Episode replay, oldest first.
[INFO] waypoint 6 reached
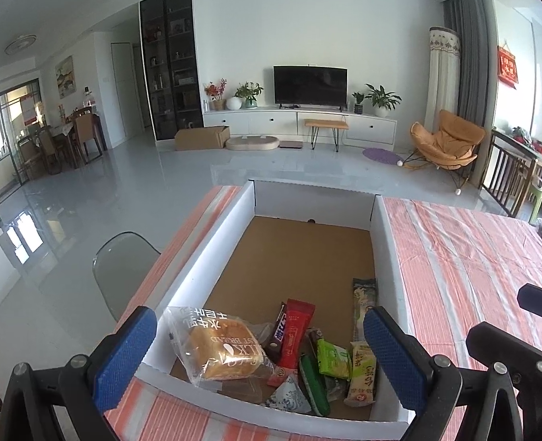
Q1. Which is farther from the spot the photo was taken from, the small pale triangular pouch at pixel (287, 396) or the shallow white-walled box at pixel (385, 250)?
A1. The shallow white-walled box.

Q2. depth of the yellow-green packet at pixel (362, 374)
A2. 248 millimeters.

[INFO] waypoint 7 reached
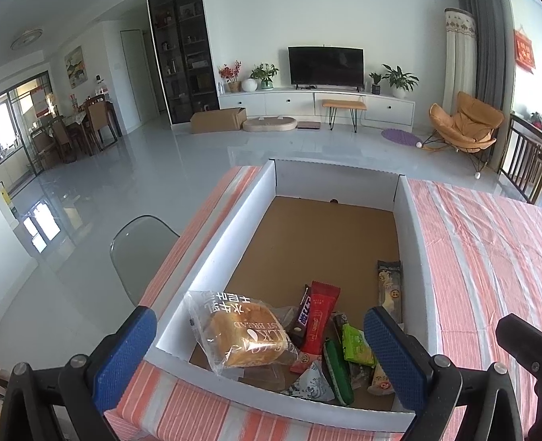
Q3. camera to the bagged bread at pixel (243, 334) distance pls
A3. 219 millimeters.

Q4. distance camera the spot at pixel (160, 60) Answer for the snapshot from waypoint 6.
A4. 2459 millimeters.

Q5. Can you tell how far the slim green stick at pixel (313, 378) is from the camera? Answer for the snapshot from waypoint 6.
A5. 253 millimeters.

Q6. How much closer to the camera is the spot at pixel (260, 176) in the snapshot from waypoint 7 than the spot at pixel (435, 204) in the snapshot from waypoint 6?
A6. 181 millimeters.

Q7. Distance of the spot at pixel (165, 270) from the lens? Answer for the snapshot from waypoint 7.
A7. 412 millimeters.

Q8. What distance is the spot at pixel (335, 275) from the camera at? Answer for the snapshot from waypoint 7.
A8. 380 millimeters.

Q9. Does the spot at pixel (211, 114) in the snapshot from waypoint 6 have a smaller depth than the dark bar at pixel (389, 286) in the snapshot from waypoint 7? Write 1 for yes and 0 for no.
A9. 0

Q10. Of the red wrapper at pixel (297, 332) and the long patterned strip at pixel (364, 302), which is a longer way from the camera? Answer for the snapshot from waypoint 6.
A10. The long patterned strip.

